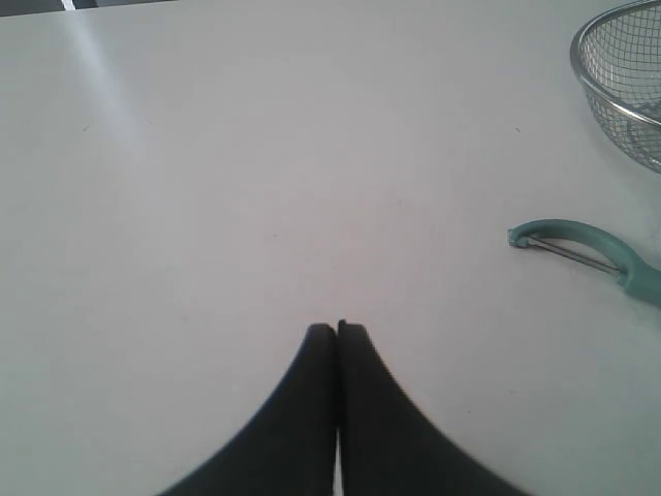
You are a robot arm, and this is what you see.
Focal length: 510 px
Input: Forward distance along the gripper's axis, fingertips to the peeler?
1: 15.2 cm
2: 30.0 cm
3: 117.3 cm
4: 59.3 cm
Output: 1
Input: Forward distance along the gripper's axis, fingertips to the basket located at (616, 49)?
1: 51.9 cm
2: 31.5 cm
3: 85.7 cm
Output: 2
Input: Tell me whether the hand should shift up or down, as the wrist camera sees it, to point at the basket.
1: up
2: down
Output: 1
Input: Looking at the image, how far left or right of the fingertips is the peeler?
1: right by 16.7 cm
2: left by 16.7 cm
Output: 1
